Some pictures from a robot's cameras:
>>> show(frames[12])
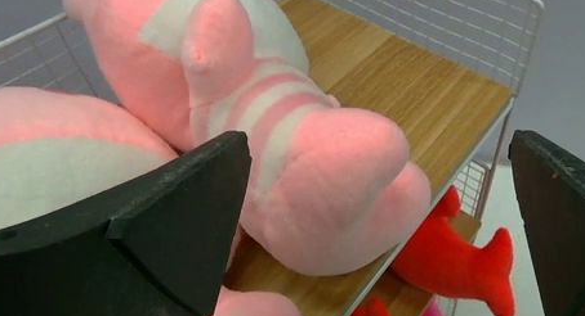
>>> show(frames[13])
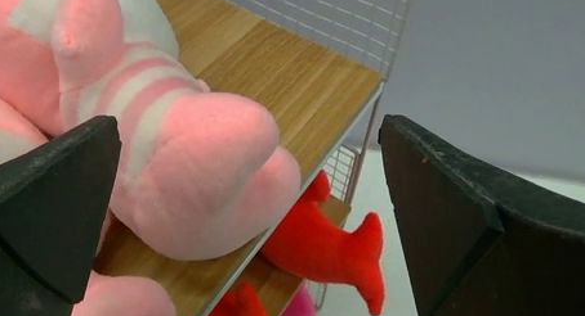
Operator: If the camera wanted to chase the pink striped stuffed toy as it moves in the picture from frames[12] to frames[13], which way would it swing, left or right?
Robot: left
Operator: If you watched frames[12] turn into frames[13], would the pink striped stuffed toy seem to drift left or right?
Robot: left
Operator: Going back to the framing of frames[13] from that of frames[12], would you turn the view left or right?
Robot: right
